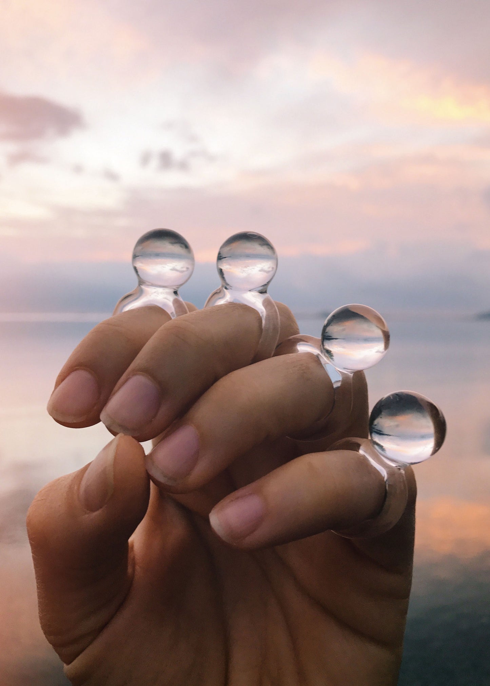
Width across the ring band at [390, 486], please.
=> approximately 22 millimeters
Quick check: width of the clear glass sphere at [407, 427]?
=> approximately 15 millimeters
